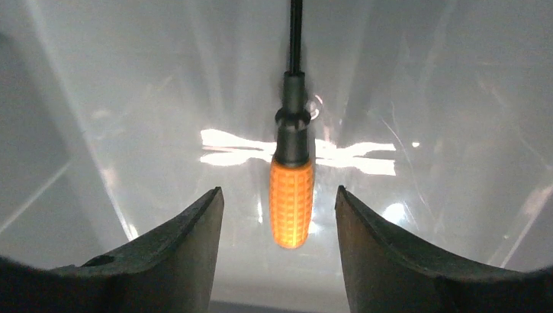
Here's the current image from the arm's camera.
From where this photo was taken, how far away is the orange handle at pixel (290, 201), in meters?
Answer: 0.164 m
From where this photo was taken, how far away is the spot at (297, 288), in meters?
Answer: 0.248 m
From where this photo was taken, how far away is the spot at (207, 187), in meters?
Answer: 0.195 m
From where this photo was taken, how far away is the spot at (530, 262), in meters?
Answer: 0.181 m
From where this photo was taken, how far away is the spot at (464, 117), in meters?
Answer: 0.146 m
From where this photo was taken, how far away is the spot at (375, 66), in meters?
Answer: 0.138 m
